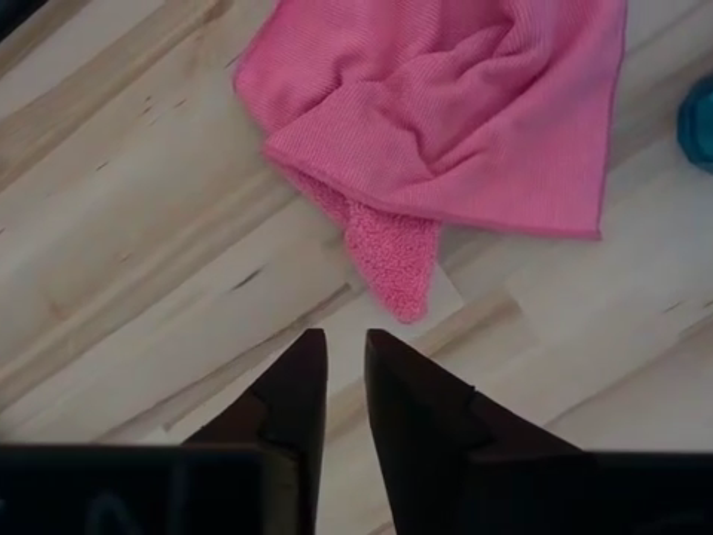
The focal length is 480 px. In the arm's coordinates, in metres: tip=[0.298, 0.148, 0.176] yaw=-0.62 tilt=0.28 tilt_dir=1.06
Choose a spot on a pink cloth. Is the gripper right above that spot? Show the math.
Pink cloth: at (428, 103)
Where the gripper would land: (329, 282)
Gap right in the picture: about 0.052 m
Gap up in the picture: about 0.099 m
Picture right, in the arm's axes = (cos(yaw), sin(yaw)) = (cos(-0.62), sin(-0.62)) = (0.814, -0.581)
Picture up, in the arm's axes = (-sin(yaw), cos(yaw)) = (0.581, 0.814)
Move = gap right * picture right + gap up * picture up = 0.052 * (0.814, -0.581) + 0.099 * (0.581, 0.814) = (0.100, 0.050) m
Target = tip + move = (0.298, 0.148) + (0.100, 0.050) = (0.398, 0.198) m
Distance to move = sqrt(0.100^2 + 0.050^2) = 0.112 m
Lined up (within 0.02 m)? 0.112 >= 0.02, so no
